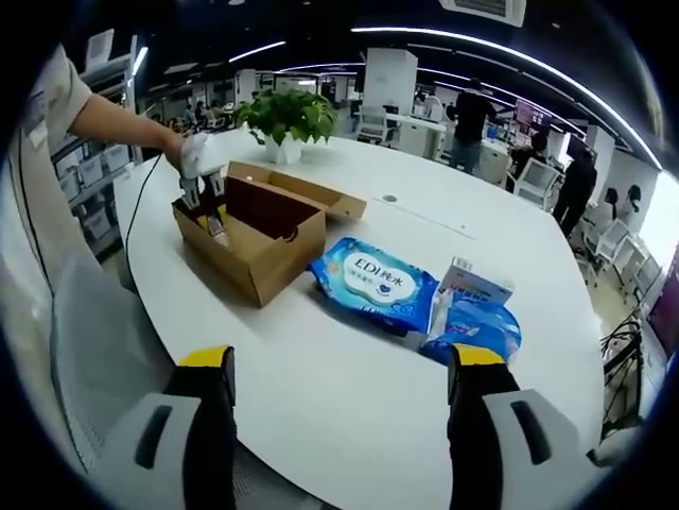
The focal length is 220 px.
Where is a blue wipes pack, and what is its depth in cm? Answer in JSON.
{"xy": [366, 281], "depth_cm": 30.8}
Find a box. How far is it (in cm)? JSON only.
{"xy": [274, 218], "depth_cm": 41.6}
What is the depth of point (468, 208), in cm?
59.8
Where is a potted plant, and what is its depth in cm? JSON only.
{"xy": [281, 121], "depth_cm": 64.1}
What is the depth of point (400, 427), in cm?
18.3
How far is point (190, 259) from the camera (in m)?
0.365
